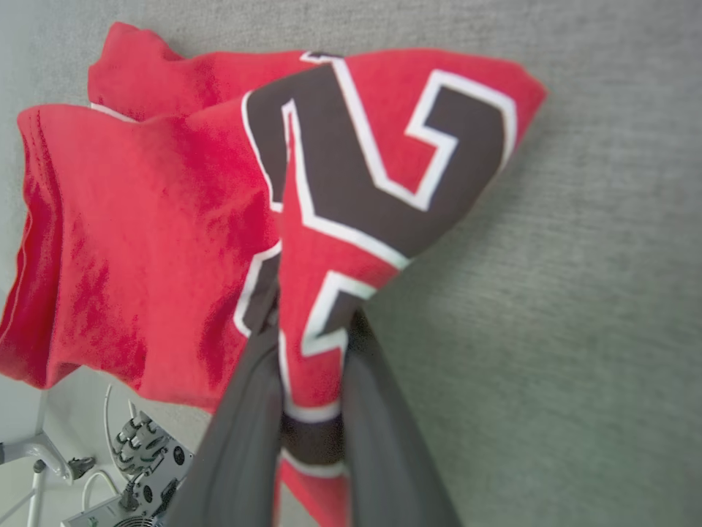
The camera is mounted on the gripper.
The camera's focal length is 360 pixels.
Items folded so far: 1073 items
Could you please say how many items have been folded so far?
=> 1073 items
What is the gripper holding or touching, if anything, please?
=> A red piece of fabric, likely a garment
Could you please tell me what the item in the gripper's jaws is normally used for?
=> It looks like a piece of clothing, which is normally worn on the body.
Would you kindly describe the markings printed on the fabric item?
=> Dark, angular shapes with white outlines
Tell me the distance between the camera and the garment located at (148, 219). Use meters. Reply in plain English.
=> Roughly 0.133m.
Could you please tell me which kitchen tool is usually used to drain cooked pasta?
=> A colander
